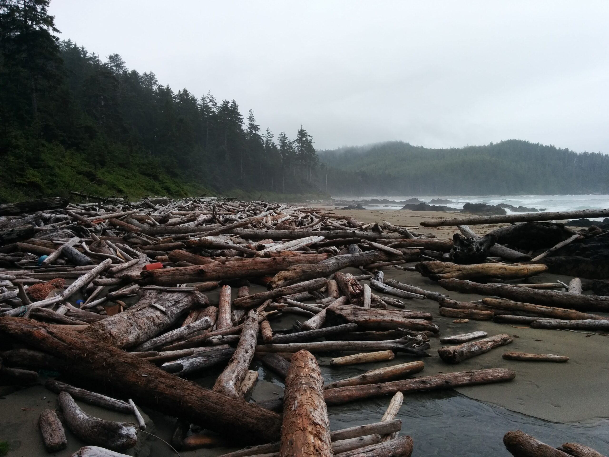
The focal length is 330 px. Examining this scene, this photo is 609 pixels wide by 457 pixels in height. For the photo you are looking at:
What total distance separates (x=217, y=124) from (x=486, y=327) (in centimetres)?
6950

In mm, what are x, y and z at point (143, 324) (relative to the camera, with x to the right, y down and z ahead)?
(-1890, 1129, 3918)

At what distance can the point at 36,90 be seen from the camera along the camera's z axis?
32344 millimetres

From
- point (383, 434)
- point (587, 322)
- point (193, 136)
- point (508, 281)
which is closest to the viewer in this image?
point (383, 434)

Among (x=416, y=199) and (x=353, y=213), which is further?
(x=416, y=199)

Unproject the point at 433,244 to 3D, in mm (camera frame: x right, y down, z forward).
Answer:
(3685, 458, 9492)

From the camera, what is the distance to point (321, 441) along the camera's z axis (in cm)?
196

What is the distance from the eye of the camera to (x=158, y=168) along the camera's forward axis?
129 feet

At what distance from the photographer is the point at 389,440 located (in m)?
2.42

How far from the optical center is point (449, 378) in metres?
3.58

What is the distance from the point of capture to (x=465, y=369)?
154 inches

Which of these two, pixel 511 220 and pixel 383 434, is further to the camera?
pixel 511 220

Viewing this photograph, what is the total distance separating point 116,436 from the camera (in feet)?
7.55

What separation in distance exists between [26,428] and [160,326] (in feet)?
5.92

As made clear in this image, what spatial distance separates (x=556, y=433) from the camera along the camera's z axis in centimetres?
291

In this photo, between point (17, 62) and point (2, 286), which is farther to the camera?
point (17, 62)

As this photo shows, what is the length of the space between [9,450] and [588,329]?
22.1 feet

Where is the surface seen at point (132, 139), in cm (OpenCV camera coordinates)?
(-2322, -1197, 4500)

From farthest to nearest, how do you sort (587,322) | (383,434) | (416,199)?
(416,199)
(587,322)
(383,434)

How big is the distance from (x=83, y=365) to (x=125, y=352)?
12.8 inches

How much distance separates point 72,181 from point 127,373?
23.9 metres

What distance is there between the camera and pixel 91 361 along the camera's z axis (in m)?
2.85

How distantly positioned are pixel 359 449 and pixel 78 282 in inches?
193
